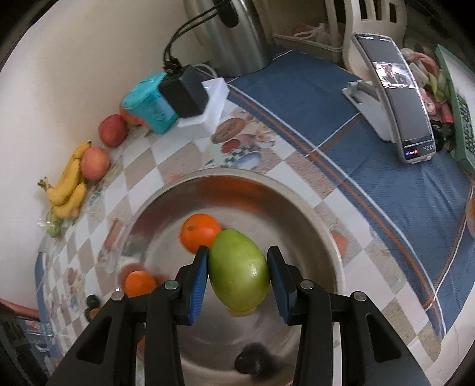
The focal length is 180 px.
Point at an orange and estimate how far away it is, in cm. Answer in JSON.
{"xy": [200, 229], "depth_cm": 15.5}
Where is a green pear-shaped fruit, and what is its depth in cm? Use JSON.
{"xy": [238, 270], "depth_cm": 10.0}
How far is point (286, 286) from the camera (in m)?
0.08
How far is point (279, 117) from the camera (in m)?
0.21
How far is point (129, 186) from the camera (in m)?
0.26
